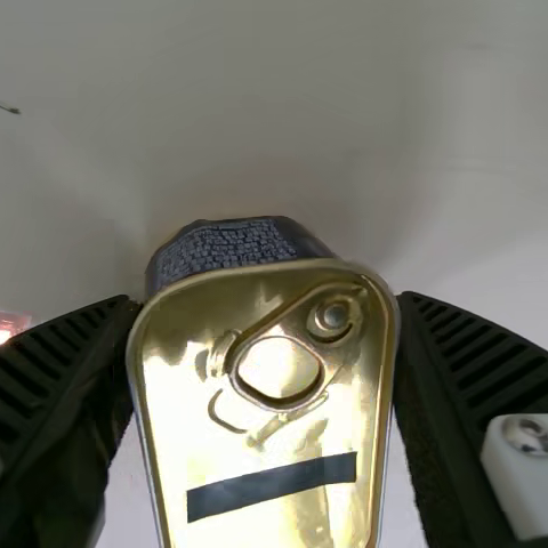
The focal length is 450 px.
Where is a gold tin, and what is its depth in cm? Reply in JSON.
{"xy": [274, 438], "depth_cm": 9.7}
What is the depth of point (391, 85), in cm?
11.8
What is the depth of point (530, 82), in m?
0.12
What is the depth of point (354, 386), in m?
0.10
